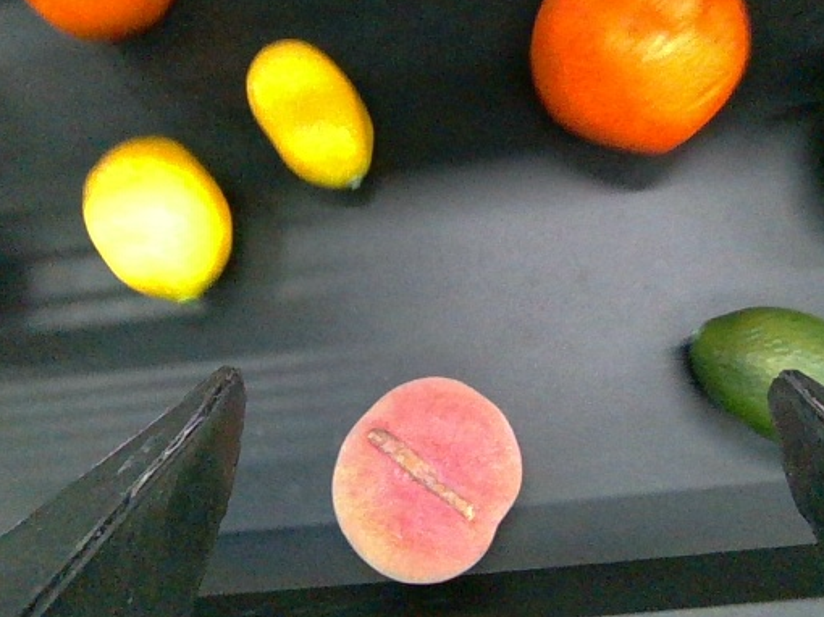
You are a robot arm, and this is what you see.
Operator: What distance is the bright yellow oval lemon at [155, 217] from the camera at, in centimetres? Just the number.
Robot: 28.4
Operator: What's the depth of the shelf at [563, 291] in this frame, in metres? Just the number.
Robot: 0.299
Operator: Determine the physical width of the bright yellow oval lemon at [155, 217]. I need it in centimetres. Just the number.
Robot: 8.0
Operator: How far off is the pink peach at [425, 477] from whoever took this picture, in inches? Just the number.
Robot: 9.9
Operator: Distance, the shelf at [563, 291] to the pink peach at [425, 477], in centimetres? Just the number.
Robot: 10.4
